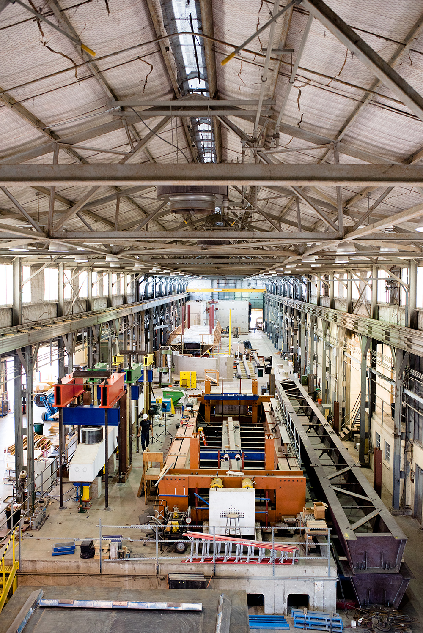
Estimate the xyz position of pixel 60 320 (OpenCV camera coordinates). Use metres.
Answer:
(-5.55, 0.15, 16.22)

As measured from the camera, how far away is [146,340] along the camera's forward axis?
118 ft

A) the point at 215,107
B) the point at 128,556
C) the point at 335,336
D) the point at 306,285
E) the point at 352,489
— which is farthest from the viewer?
the point at 306,285

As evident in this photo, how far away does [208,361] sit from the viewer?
29859 millimetres

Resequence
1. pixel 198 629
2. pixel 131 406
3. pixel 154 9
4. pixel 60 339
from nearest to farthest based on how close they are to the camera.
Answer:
1. pixel 198 629
2. pixel 154 9
3. pixel 131 406
4. pixel 60 339

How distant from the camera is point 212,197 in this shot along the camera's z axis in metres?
7.59

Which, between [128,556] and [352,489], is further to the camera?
[352,489]

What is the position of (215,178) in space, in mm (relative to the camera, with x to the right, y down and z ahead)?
(40, -1388, 4426)

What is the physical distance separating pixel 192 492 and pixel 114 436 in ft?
11.2

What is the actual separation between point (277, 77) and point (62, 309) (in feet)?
45.0

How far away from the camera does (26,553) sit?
9102mm

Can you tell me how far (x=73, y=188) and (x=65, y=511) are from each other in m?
7.90

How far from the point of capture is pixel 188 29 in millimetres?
5625

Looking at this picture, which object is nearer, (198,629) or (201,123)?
(198,629)

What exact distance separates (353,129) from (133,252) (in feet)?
27.8

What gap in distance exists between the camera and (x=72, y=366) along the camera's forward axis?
16.9 metres

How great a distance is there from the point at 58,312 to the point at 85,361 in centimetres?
1173

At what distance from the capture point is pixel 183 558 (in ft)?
28.8

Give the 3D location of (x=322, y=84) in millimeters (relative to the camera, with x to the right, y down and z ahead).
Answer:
(1412, -2945, 5582)

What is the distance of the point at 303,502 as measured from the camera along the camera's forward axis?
10.2m

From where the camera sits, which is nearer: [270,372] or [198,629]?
[198,629]

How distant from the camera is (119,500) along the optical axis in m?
11.9

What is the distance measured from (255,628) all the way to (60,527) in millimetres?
4906
